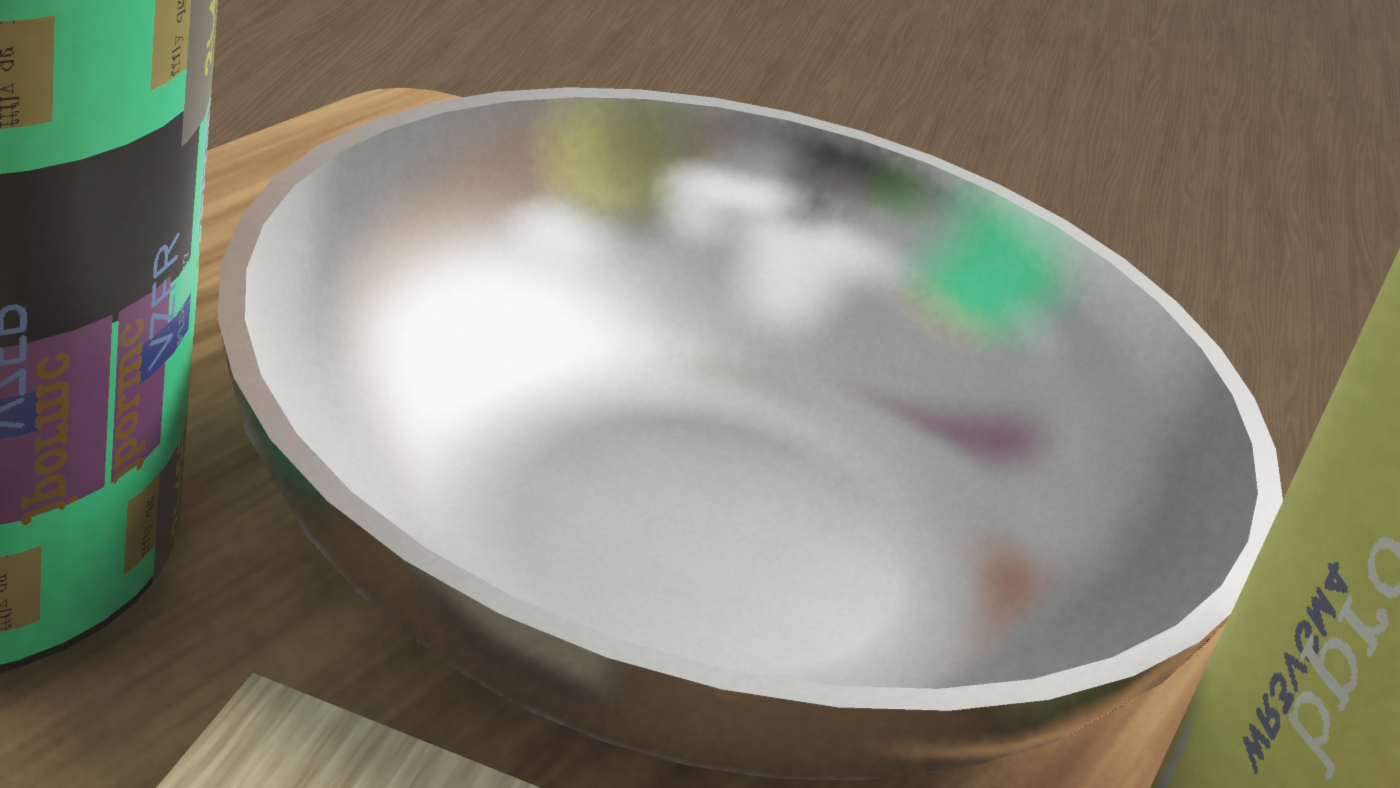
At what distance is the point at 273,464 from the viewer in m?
0.207

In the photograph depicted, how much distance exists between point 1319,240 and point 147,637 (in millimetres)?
2057

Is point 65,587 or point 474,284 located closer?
point 65,587

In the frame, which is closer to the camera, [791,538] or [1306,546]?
[1306,546]

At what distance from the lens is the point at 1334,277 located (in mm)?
2071

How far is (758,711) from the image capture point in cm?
18.9

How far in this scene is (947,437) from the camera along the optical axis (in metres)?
0.282

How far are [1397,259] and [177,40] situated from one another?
0.114 meters

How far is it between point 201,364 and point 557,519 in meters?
0.058

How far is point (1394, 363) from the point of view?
167 millimetres

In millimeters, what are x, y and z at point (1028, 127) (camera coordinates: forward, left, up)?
(2228, -371, 301)

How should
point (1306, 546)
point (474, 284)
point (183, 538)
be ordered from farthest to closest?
point (474, 284)
point (183, 538)
point (1306, 546)

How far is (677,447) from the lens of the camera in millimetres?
273

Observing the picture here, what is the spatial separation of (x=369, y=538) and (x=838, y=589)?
0.258 ft

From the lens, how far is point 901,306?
11.50 inches

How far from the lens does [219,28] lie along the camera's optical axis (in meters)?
2.019

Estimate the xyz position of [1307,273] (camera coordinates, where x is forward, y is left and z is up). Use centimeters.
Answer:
(206.6, -63.6, 12.6)

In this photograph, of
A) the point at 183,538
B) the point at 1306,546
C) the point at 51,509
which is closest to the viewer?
the point at 1306,546

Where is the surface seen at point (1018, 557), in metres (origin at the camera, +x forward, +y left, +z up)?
(0.262, -0.042, -0.022)

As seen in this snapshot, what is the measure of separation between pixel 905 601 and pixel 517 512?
51mm

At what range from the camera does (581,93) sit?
0.286 meters

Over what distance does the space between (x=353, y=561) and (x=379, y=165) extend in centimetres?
8.0

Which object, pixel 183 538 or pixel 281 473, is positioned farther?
pixel 183 538
